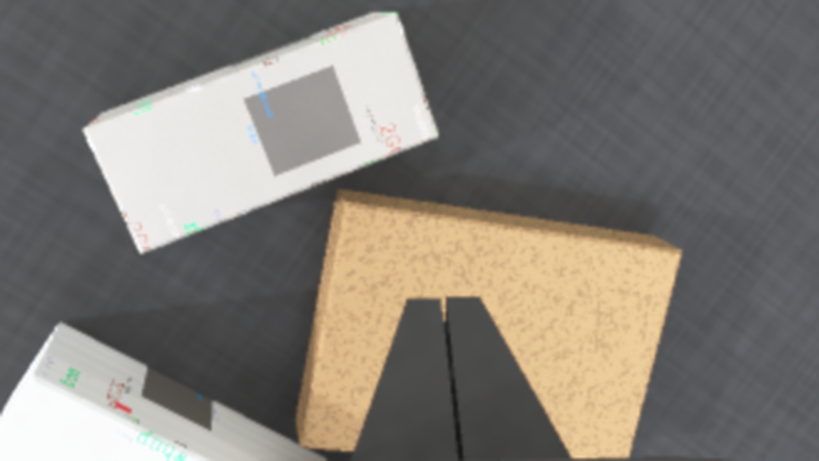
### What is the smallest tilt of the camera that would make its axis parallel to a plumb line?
about 20°

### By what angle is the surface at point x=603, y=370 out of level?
about 0°

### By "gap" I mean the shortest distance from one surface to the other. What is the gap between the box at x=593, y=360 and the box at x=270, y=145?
about 9 millimetres

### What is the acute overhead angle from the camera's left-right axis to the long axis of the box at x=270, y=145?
about 19°

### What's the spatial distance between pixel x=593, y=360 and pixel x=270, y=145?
about 98 millimetres

